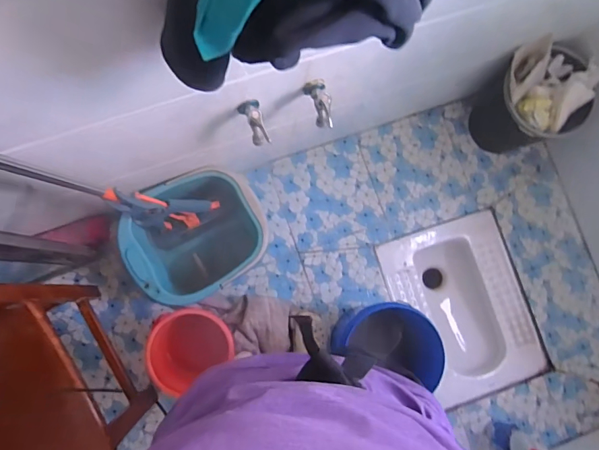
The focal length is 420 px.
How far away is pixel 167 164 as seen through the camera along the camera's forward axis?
106.8 cm

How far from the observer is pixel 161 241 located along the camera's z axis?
1.215 m

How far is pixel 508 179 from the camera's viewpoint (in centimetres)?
143.0

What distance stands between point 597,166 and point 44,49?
1.474 meters

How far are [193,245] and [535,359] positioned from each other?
1126mm

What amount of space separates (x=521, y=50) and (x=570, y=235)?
24.63 inches

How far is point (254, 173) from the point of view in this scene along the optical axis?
4.334ft

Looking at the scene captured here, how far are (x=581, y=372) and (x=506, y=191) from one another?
1.990ft

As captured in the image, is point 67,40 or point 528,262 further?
point 528,262

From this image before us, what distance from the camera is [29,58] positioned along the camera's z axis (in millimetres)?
541

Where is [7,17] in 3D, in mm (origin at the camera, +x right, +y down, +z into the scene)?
(-320, -226, 461)

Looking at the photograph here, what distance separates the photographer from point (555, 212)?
141.7cm

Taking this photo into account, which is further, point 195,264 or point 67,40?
point 195,264

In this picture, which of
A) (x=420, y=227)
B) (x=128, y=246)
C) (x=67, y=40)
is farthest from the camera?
(x=420, y=227)

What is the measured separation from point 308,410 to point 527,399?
128.6cm

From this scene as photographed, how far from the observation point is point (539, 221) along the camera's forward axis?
56.30 inches

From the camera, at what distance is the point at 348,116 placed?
1320 mm

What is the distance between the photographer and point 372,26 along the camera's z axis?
0.341 m

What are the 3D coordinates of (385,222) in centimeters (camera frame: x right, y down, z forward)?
(27.6, -0.4, 136.2)

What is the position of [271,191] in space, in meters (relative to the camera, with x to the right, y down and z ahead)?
(-0.088, -0.103, 1.317)

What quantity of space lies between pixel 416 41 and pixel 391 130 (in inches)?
11.95

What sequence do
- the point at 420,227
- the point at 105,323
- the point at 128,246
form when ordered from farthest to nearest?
the point at 420,227
the point at 105,323
the point at 128,246
